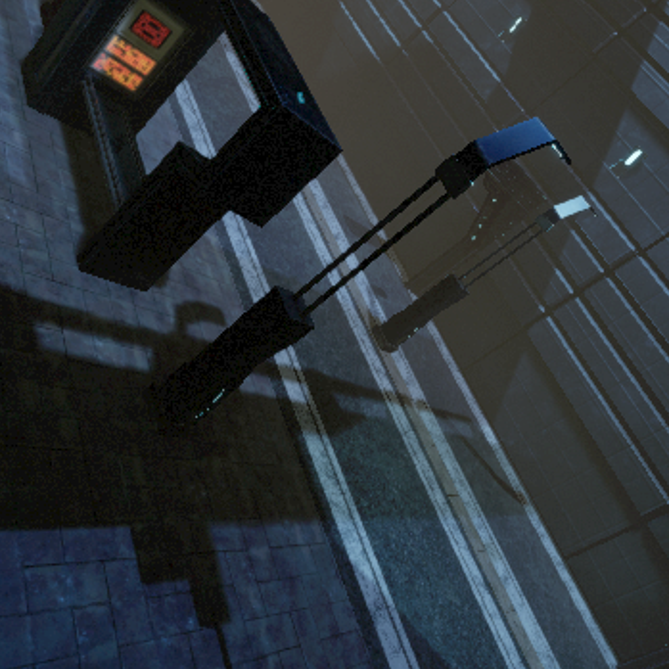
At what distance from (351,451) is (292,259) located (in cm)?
515

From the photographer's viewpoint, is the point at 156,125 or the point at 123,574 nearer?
the point at 123,574

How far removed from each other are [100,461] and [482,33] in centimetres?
2030

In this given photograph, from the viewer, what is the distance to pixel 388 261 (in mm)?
20195

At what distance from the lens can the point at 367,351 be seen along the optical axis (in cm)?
1446

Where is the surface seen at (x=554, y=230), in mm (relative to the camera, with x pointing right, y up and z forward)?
(6413, 2998, 18142)

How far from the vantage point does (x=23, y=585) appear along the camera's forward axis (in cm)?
540

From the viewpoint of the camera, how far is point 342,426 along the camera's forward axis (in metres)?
11.5

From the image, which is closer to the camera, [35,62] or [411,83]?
[35,62]

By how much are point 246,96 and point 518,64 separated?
29.3 ft

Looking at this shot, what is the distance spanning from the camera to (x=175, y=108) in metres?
14.3

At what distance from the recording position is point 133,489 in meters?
6.94

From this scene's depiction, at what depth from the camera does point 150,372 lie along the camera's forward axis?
833cm

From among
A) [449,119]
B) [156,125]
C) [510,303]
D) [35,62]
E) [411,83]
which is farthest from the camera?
[411,83]

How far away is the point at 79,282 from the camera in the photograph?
832 cm

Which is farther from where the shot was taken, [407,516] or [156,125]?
[156,125]

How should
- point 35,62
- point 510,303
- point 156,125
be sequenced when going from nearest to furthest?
point 35,62
point 156,125
point 510,303

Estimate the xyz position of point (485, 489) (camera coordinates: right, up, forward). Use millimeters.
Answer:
(3681, -3822, 14998)

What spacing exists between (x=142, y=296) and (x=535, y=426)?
40.4ft

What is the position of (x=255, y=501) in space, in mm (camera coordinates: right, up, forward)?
(-1100, -2316, 8402)

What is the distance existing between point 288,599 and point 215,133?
1155cm

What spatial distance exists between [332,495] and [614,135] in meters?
14.1

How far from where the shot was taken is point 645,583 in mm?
15014
